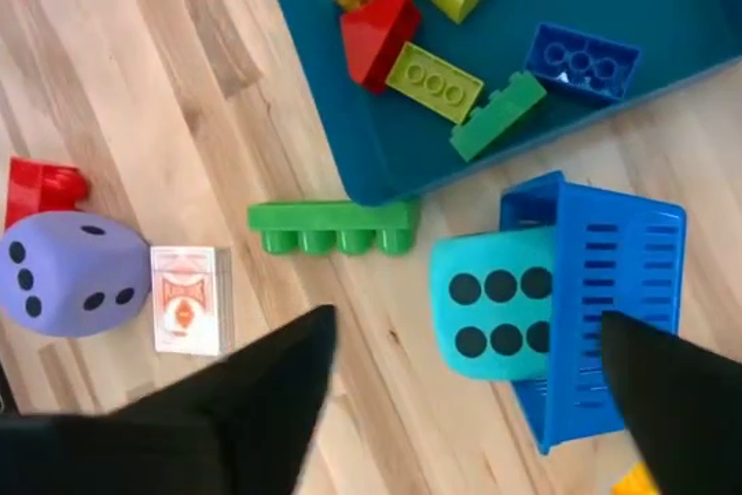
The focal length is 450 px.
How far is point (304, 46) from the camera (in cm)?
28.4
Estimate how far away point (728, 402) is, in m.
0.07
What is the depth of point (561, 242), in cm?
16.8
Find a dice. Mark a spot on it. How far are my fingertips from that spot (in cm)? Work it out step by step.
Where the fingertips would meet: pixel (470, 325), depth ≈ 10.9 cm
Dice: pixel (70, 259), depth ≈ 33.2 cm
Ahead = object depth - fingertip depth = 33.2 - 10.9 = 22.3 cm
Right of the fingertips ≈ -27.8 cm
Down from the fingertips ≈ -1.1 cm
Total distance = √(ahead² + right² + down²) = √(22.3² + (-27.8)² + (-1.1)²) = 35.7 cm
